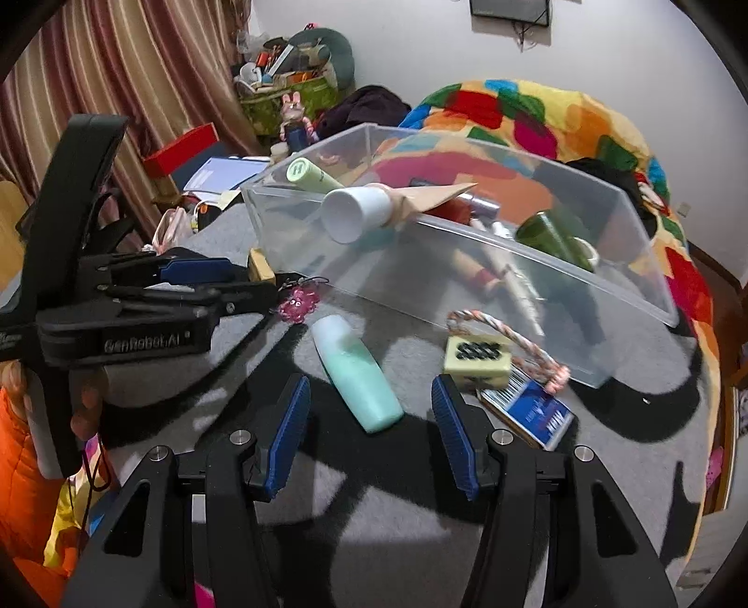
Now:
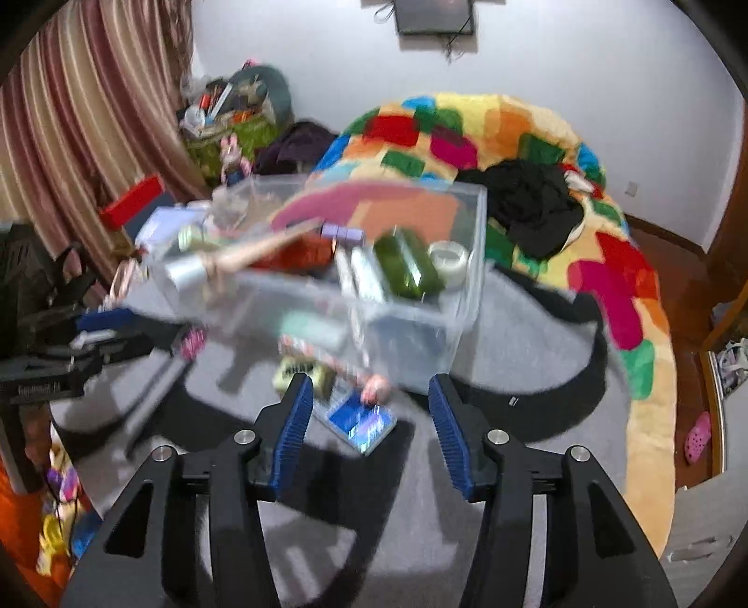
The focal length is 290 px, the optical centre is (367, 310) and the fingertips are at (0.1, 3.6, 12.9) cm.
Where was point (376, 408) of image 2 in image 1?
[553, 401]
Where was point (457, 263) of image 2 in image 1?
[593, 256]
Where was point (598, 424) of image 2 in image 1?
[694, 431]
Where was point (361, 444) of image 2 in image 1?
[544, 441]
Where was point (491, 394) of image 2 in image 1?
[630, 393]
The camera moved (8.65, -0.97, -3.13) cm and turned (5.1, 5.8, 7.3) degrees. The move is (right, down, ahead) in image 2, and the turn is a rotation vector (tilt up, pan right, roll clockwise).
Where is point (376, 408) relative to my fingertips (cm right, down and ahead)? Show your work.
Match in image 1: (553, 401)
Lens distortion: too large to triangulate
Depth by eye: about 16.1 cm
Right of the camera: about 0.5 cm
Down from the camera: about 5.7 cm
From the fingertips = (right, down, depth) - fingertips = (0.5, 5.7, 16.1) - (0.1, 3.6, 12.9) = (0.4, 2.1, 3.2) cm
Between the fingers? no
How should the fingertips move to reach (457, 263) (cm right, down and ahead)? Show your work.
Match in image 1: (593, 256)
Lens distortion: too large to triangulate
Depth by eye: about 22.4 cm
Right of the camera: about 7.3 cm
Down from the camera: about -3.8 cm
From the fingertips = (right, down, depth) - fingertips = (7.3, -3.8, 22.4) - (0.1, 3.6, 12.9) = (7.2, -7.4, 9.5) cm
Between the fingers? no
